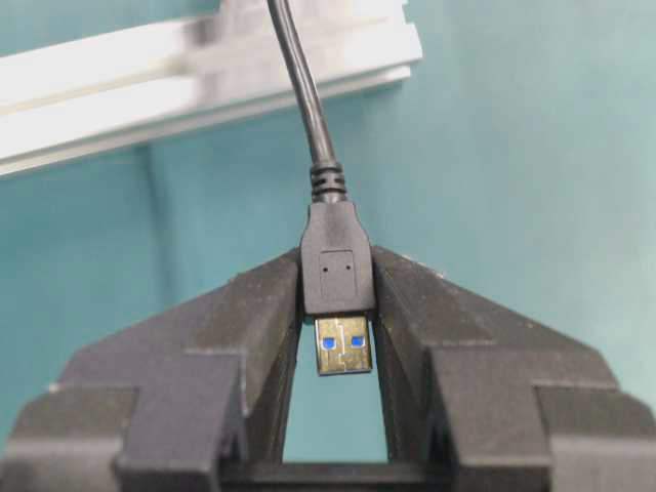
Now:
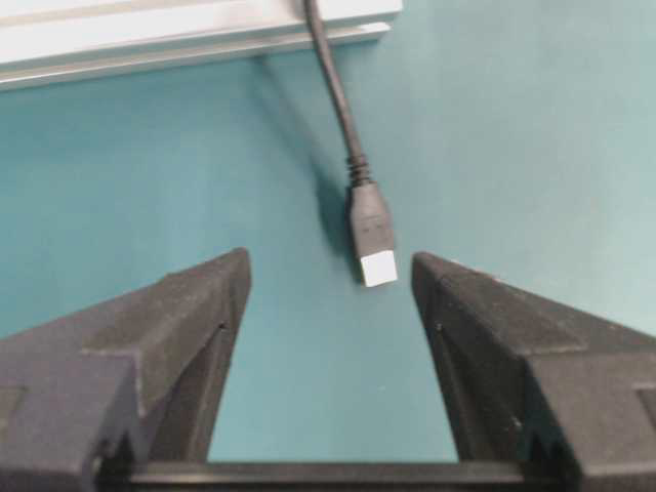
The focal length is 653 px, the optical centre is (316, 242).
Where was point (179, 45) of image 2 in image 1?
[182, 119]
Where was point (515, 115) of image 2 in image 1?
[560, 152]
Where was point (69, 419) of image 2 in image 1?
on the gripper
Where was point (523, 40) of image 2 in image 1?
[563, 67]
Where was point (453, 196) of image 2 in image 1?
[497, 249]
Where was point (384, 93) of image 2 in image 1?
[412, 142]
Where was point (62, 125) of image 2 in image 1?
[66, 212]
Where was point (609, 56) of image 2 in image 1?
out of view
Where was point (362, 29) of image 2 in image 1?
[385, 78]
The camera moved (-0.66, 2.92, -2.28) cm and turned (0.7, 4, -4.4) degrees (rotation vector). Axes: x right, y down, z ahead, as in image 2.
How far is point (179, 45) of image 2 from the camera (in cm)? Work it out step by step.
Same point in image 1: (182, 119)
Lens distortion: small
With the camera's turn undone = (182, 119) rotated by (-0.7, -4, 4.4) degrees = (144, 113)
Parallax in y = 113 - 45 = 68 px
Pixels from centre = 113 - 242 = -129 px
Depth = (focal length × move down - pixels from centre × move ahead) / parallax = (653 × 2.92 - (-129) × (-2.28)) / 68 = (1906.76 - 294.12) / 68 = 1612.64 / 68 = 23.7 cm
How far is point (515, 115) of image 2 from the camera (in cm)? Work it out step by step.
Same point in image 1: (560, 152)
Lens distortion: small
With the camera's turn undone = (560, 152) rotated by (-0.7, -4, 4.4) degrees = (515, 179)
Parallax in y = 179 - 115 = 64 px
Pixels from centre = 179 - 242 = -63 px
Depth = (focal length × move down - pixels from centre × move ahead) / parallax = (653 × 2.92 - (-63) × (-2.28)) / 64 = (1906.76 - 143.64) / 64 = 1763.12 / 64 = 27.5 cm
